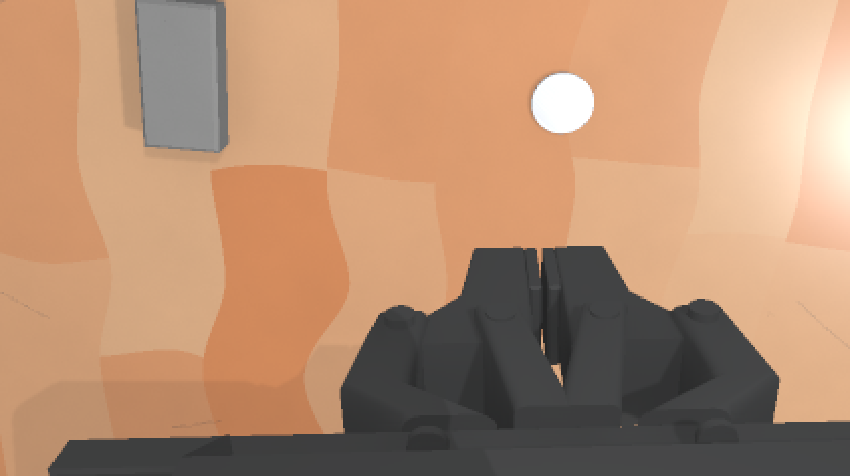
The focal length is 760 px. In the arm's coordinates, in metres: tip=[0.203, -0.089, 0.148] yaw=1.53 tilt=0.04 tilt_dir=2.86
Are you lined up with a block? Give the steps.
Block: at (182, 71)
Going straight down, the gripper lands at: (502, 81)
Offset right in the image: about -0.118 m
Offset up in the image: about 0.009 m
Image right, in the arm's axes = (cos(yaw), sin(yaw)) = (cos(1.53), sin(1.53)) = (0.041, 0.999)
Image up, in the arm's axes = (-sin(yaw), cos(yaw)) = (-0.999, 0.041)
Move = offset right * image right + offset up * image up = -0.118 * (0.041, 0.999) + 0.009 * (-0.999, 0.041) = (-0.014, -0.118) m
Goal = tip + move = (0.203, -0.089) + (-0.014, -0.118) = (0.189, -0.207) m
Length of the move = sqrt((-0.014)^2 + (-0.118)^2) = 0.119 m
Lined up (within 0.02 m)? 0.119 >= 0.02, so no
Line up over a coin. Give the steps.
Coin: at (562, 101)
Going straight down, the gripper lands at: (502, 81)
Offset right in the image: about 0.024 m
Offset up in the image: about -0.009 m
Image right, in the arm's axes = (cos(yaw), sin(yaw)) = (cos(1.53), sin(1.53)) = (0.041, 0.999)
Image up, in the arm's axes = (-sin(yaw), cos(yaw)) = (-0.999, 0.041)
Move = offset right * image right + offset up * image up = 0.024 * (0.041, 0.999) + (-0.009) * (-0.999, 0.041) = (0.010, 0.024) m
Goal = tip + move = (0.203, -0.089) + (0.010, 0.024) = (0.213, -0.065) m
Length of the move = sqrt(0.010^2 + 0.024^2) = 0.026 m
Lined up before moving (within 0.02 m)? 0.026 >= 0.02, so no
